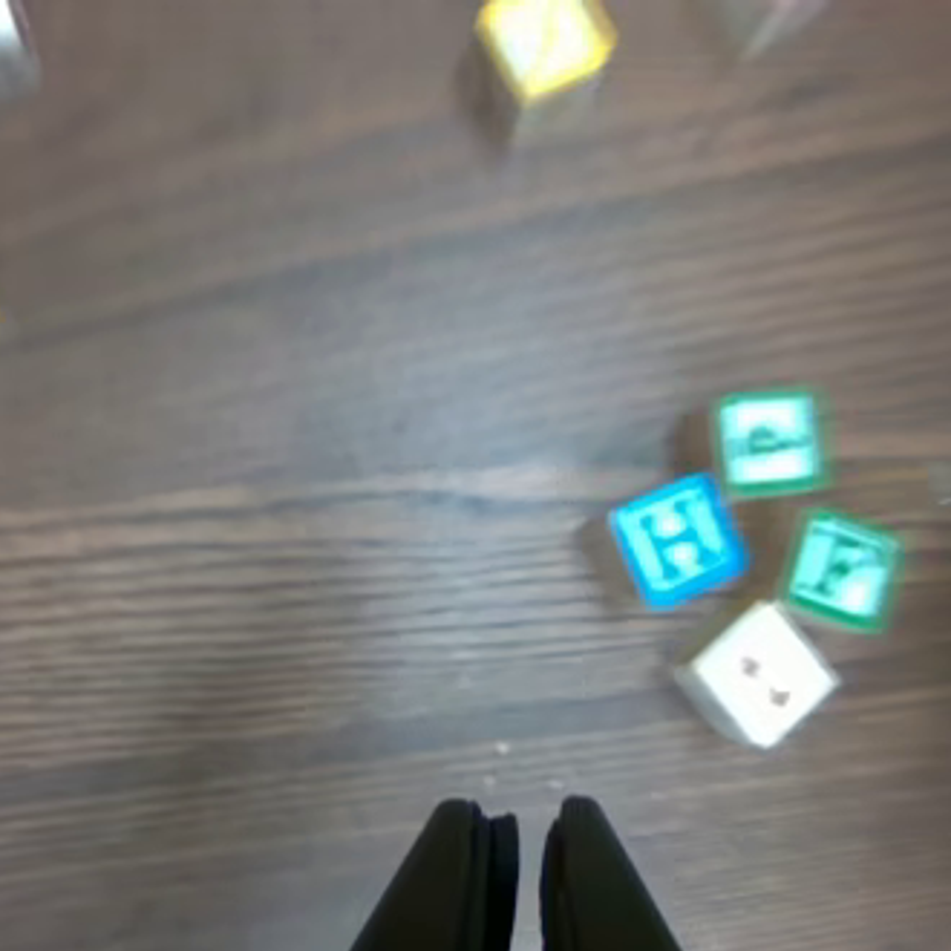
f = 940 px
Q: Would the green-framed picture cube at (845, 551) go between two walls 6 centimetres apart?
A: yes
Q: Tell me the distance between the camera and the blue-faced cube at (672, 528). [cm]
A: 26.1 centimetres from the camera.
